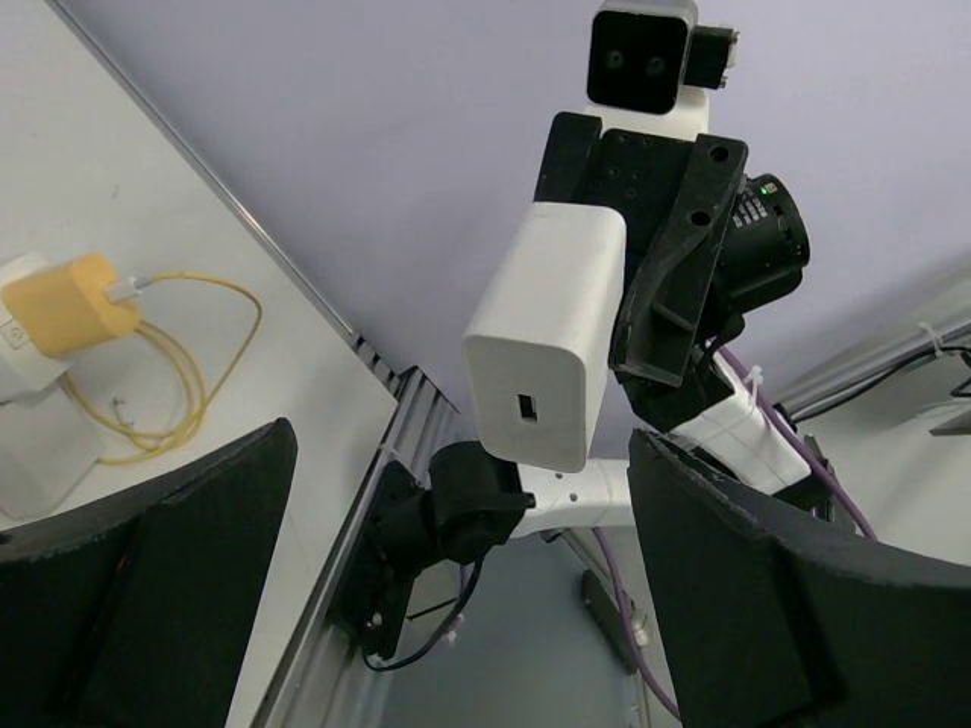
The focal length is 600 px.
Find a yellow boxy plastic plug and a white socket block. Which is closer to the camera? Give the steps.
Yellow boxy plastic plug: pixel (62, 307), depth ≈ 29.0 cm
White socket block: pixel (537, 337), depth ≈ 13.9 cm
Depths: 13.9 < 29.0
Closer to the camera: white socket block
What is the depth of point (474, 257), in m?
0.706
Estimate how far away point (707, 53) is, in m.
0.249
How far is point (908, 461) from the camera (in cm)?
89.0
